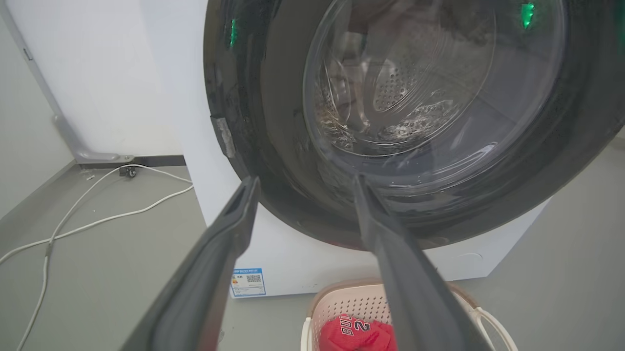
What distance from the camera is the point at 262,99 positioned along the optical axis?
9.71 inches

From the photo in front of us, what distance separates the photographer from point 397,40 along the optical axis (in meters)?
0.277

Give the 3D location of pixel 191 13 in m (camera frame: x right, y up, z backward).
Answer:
(-0.108, 0.141, -0.213)

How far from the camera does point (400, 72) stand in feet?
0.995

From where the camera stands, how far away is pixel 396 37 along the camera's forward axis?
0.274 m

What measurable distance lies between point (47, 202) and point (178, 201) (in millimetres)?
507

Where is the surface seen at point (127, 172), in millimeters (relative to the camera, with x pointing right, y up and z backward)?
(-748, -19, -963)

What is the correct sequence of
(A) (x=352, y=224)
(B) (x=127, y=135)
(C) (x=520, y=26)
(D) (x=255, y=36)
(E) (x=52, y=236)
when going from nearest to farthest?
1. (D) (x=255, y=36)
2. (C) (x=520, y=26)
3. (A) (x=352, y=224)
4. (E) (x=52, y=236)
5. (B) (x=127, y=135)

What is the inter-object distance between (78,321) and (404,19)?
86.4cm

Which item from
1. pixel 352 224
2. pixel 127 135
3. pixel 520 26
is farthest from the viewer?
pixel 127 135

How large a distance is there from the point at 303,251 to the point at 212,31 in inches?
14.44

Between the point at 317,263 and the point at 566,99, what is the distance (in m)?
0.444

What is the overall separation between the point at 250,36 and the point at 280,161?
135 millimetres

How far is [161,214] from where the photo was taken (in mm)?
802

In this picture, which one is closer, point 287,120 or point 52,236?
point 287,120

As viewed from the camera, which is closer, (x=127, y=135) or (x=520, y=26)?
(x=520, y=26)

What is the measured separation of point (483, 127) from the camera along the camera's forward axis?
1.105 feet

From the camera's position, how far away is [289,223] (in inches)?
13.45

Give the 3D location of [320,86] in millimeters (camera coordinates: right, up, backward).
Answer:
(11, 96, -282)

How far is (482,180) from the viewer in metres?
0.341

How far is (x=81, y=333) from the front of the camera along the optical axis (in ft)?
1.636

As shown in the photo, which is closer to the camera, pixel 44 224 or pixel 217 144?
pixel 217 144

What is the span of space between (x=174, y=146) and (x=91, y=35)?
43.8 centimetres
